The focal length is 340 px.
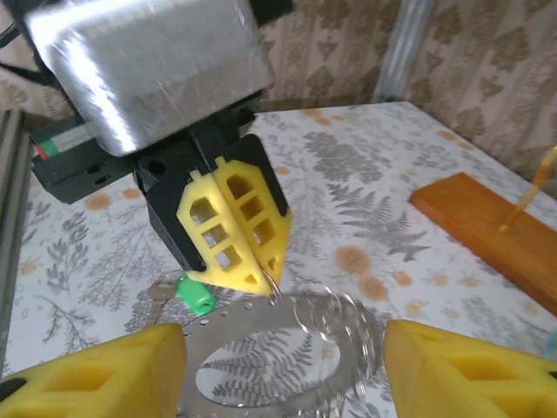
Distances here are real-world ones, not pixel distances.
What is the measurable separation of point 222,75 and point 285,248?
92 mm

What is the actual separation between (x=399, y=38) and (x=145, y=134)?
30.93 inches

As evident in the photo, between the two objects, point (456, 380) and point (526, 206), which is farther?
point (526, 206)

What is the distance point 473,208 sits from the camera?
1.471ft

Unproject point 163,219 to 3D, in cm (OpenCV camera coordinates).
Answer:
(-4.4, 0.4, 12.6)

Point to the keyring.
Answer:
(252, 320)

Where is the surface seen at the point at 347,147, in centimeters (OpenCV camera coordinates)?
(11.1, -10.2, 56.7)

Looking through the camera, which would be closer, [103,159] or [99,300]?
[103,159]

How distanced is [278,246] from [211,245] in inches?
1.17

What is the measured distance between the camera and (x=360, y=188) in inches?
18.97

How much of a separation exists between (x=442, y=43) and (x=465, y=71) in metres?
0.08

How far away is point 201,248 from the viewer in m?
0.13

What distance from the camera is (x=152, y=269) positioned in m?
0.34

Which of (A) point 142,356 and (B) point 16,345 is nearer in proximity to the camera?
(A) point 142,356

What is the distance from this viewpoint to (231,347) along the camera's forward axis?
11.29 inches

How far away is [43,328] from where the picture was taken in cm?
27.8

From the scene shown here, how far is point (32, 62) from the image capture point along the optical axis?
49.9 cm

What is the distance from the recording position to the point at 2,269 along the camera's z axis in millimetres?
318
